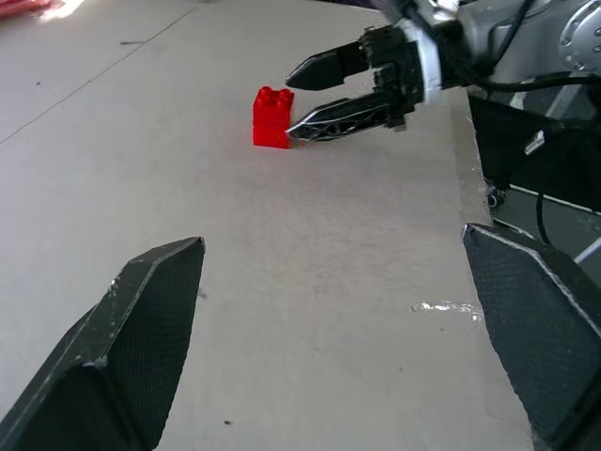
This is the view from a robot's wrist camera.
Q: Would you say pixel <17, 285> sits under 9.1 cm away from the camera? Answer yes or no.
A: no
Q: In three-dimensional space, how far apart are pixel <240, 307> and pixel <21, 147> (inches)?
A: 10 in
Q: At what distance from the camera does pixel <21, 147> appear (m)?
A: 0.30 m
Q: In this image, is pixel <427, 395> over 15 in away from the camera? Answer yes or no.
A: no
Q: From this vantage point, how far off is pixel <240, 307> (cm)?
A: 21 cm
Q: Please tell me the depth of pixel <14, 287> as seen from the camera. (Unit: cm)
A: 21 cm
